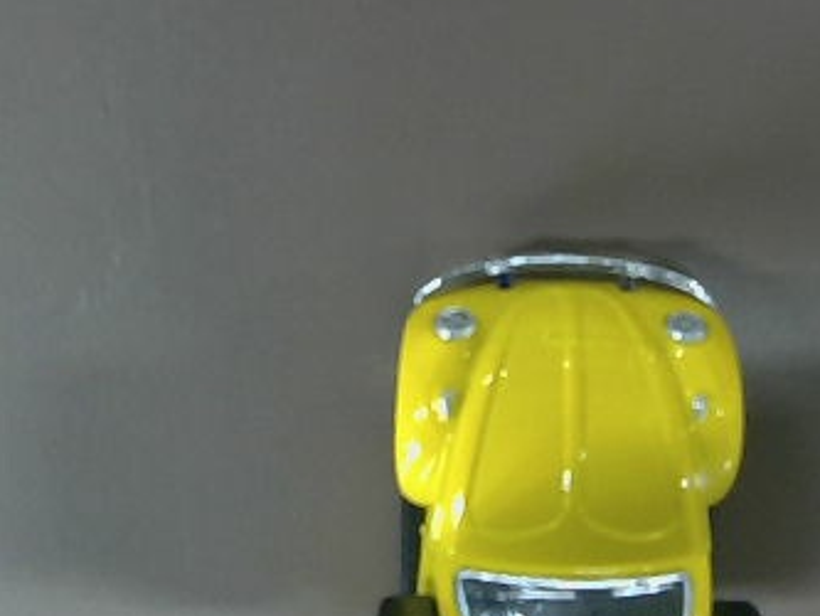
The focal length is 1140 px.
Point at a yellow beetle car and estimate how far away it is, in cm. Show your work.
Location: (572, 393)
Edges: (419, 550), (710, 550)
Size in pixels = 710 - 419 = 291 px
Real size ~ 3.7 cm
Distance = focal length * real size / size in pixels = 1140 * 3.7 / 291 = 14.5 cm
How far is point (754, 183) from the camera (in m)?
0.171
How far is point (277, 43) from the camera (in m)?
0.165
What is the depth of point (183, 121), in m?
0.166
